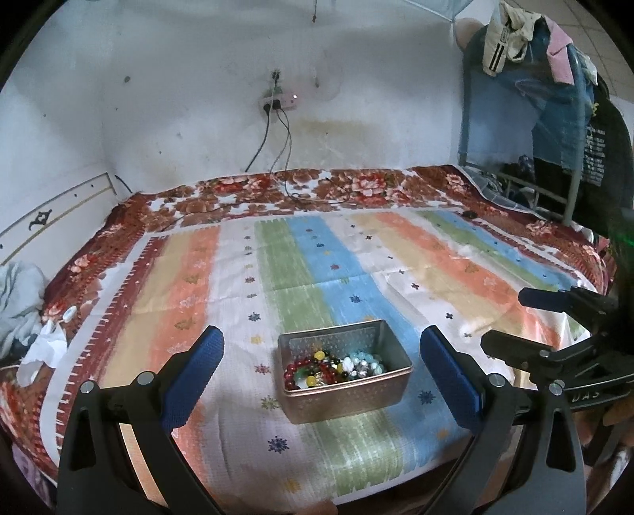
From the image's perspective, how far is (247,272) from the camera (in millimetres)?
529

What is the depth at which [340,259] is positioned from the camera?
0.58 metres

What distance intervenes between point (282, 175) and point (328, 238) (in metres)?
0.62

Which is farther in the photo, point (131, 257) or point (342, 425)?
point (131, 257)

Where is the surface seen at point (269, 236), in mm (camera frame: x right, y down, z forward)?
(-152, -72, 700)

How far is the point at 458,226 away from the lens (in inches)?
32.72

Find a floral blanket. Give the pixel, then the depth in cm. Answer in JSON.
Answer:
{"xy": [356, 190], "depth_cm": 109.0}

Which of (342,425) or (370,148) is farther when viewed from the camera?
(370,148)

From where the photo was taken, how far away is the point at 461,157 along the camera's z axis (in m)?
1.35

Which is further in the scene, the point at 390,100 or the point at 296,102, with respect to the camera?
the point at 390,100

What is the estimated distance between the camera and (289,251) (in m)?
0.62

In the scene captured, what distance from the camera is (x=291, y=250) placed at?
2.051 ft

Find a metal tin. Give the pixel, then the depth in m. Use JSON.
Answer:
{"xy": [349, 398], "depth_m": 0.230}

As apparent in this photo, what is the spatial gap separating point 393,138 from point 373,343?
127.1cm

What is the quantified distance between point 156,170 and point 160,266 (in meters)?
0.81

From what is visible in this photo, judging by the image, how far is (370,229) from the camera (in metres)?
0.75

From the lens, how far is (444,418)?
0.23 meters

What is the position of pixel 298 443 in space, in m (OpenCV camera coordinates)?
(-0.025, 0.202, 0.215)

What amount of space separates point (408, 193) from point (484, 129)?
2.986 ft
